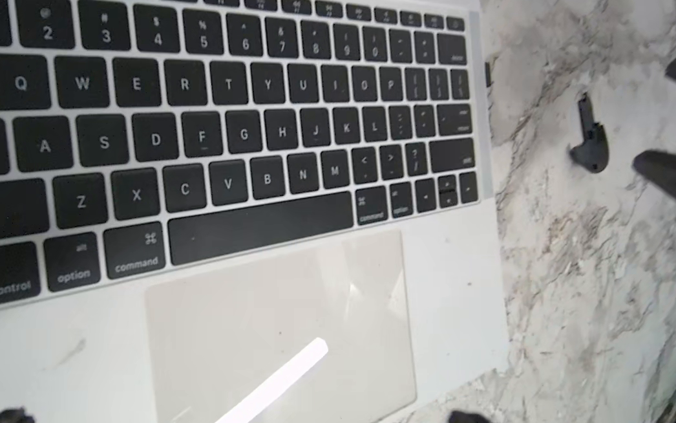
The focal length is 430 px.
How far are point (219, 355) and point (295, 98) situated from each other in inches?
4.24

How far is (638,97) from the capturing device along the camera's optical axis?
0.47 metres

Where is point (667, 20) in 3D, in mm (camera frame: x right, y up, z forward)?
(321, 183, 517)

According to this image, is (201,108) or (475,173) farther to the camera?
(475,173)

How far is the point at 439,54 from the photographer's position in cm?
26.1

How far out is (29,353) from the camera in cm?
12.5

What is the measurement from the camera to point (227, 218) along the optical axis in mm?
173

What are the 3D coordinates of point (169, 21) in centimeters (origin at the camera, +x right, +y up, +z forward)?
(-6.4, 6.8, 15.3)

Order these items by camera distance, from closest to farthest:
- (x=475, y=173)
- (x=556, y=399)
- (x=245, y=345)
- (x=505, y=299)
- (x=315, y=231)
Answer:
1. (x=245, y=345)
2. (x=315, y=231)
3. (x=475, y=173)
4. (x=505, y=299)
5. (x=556, y=399)

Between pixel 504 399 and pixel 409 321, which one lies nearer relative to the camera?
pixel 409 321

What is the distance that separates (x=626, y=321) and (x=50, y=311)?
46.3 cm

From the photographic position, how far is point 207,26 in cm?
16.3

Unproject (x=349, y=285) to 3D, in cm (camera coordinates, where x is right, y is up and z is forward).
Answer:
(0.4, -3.3, 21.9)

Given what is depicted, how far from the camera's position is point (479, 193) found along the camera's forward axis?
0.29m

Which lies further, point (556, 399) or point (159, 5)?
point (556, 399)

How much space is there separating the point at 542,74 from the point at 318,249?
24.1 centimetres

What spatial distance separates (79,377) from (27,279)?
0.121ft

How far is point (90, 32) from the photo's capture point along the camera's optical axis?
133 millimetres

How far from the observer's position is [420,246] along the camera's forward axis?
0.833ft

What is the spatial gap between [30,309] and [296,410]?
12.1 centimetres

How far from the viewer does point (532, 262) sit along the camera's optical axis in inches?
13.59

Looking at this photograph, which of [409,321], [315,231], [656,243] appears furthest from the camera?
[656,243]
